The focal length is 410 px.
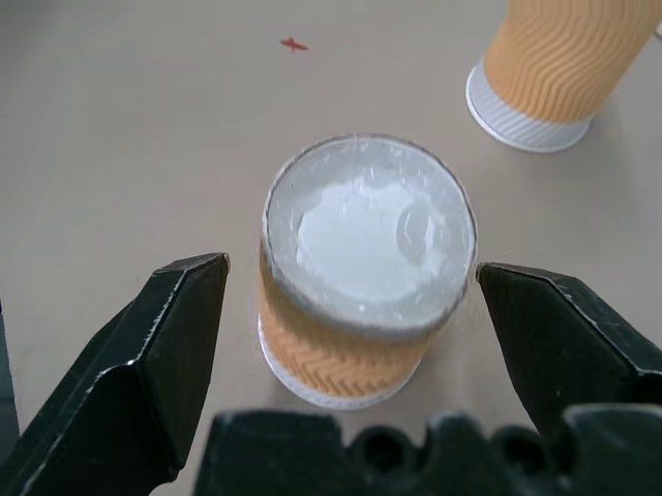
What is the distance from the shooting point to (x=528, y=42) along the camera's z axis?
0.182 metres

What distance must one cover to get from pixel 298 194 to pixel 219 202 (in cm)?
10.1

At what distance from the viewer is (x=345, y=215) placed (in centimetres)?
9.9

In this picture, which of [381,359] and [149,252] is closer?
[381,359]

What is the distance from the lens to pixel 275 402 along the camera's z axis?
0.150 metres

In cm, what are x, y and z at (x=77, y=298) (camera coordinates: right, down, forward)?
(-10.1, 2.1, 16.7)

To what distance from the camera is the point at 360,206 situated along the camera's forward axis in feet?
0.330

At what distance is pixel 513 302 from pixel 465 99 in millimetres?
174

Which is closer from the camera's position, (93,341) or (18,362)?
(93,341)

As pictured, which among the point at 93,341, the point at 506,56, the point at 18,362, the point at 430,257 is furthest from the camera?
the point at 506,56

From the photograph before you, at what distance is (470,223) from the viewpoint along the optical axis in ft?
0.322

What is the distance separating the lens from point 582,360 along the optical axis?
0.219 ft

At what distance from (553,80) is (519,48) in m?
0.022

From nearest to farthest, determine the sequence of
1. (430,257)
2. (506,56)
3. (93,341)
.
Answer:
(93,341), (430,257), (506,56)

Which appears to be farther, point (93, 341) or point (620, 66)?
point (620, 66)

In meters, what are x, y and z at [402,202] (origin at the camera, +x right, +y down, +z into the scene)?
(0.020, -0.011, 0.102)

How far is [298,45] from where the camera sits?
243mm

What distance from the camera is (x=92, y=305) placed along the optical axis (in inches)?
6.52

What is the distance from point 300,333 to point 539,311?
5.5cm

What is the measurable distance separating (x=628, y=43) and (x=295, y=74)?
15.8cm

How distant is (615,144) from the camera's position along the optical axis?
218 millimetres

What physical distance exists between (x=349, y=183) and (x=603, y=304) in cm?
6.0

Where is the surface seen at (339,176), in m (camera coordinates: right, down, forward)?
(0.004, -0.018, 0.103)
